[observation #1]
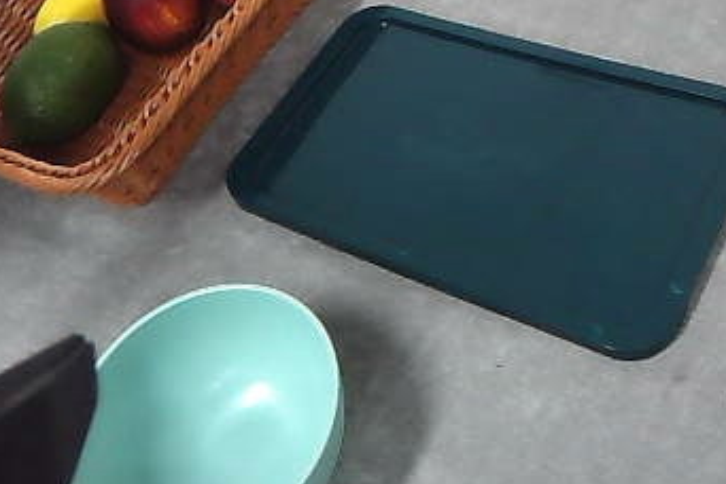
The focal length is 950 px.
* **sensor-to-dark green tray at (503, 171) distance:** 0.508 metres
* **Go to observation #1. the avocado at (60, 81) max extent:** 0.081 metres
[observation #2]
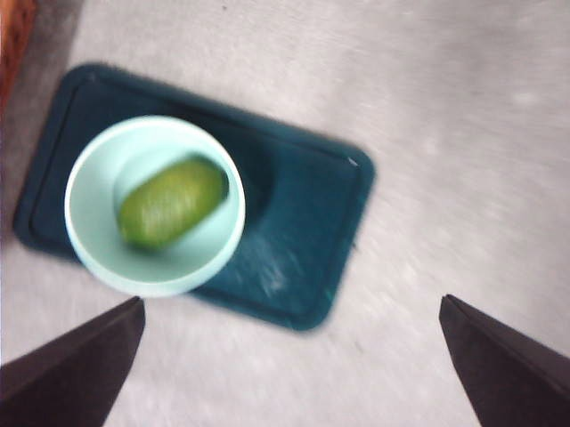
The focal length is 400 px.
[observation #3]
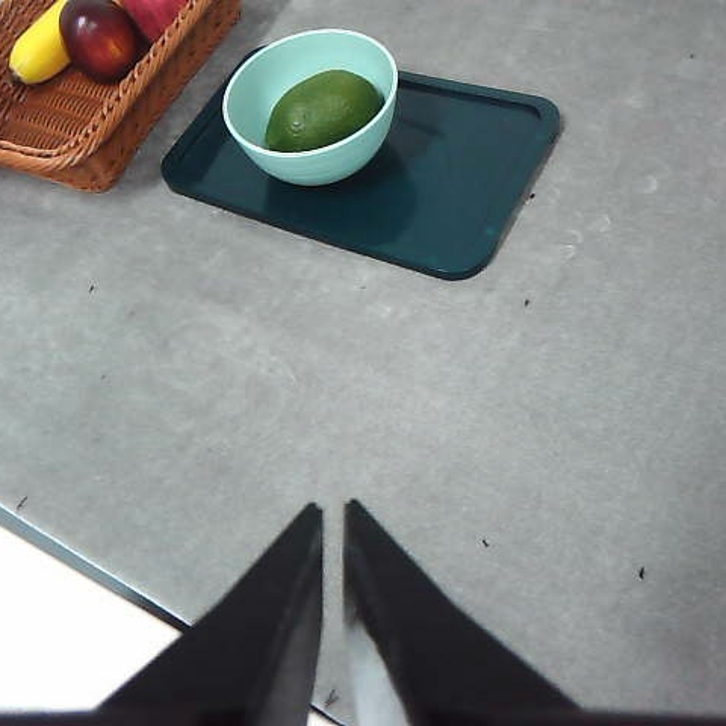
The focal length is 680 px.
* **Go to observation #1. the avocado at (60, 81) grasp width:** 0.057 metres
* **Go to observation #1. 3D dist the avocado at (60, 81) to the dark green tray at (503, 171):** 0.260 metres
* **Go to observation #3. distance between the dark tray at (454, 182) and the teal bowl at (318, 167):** 0.097 metres
